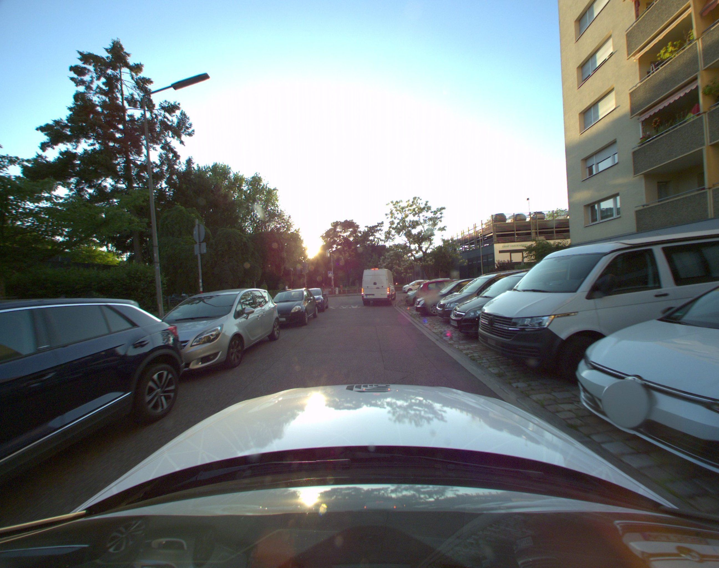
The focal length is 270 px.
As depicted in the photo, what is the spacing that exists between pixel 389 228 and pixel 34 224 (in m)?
31.9

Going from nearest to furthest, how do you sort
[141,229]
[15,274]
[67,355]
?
[67,355] → [15,274] → [141,229]

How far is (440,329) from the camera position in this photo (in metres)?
8.82

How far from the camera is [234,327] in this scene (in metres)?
5.51

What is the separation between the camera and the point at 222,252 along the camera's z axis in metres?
16.7

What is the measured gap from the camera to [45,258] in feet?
30.9

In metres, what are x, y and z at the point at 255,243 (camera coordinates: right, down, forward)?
(-7.56, -2.63, 18.66)

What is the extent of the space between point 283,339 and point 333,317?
15.7ft

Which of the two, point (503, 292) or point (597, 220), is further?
point (597, 220)

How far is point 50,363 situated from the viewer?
220 cm

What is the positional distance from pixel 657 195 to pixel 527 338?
1495 centimetres

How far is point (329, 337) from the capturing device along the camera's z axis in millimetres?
7849

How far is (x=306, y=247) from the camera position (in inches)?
1829

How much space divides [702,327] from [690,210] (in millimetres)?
12782

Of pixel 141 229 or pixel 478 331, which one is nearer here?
pixel 478 331

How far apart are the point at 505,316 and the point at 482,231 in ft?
132

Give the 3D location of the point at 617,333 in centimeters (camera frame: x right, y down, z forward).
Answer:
(279, 56, 297)

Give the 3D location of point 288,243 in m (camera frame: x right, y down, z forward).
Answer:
(-11.32, -5.65, 39.74)

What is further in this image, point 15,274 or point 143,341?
point 15,274

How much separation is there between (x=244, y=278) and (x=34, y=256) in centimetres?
889

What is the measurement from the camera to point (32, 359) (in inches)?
83.3

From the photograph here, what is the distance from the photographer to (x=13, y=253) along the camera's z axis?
8.66 meters

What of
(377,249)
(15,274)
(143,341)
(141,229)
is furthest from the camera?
(377,249)
